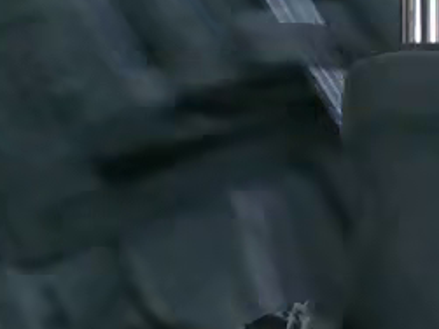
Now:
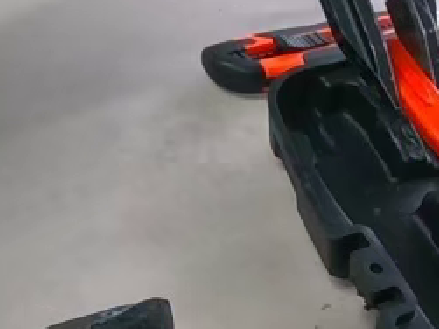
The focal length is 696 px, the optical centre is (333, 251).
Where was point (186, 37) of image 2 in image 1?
out of view
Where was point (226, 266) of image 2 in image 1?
out of view
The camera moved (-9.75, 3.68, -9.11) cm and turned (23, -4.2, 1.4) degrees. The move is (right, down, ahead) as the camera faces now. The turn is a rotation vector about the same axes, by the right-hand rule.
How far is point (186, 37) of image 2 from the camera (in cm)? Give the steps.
Same point in image 1: out of view, so can't triangulate
Depth ~ 37.1 cm
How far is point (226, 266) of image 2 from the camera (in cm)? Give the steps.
Same point in image 1: out of view, so can't triangulate
Depth ~ 27.7 cm
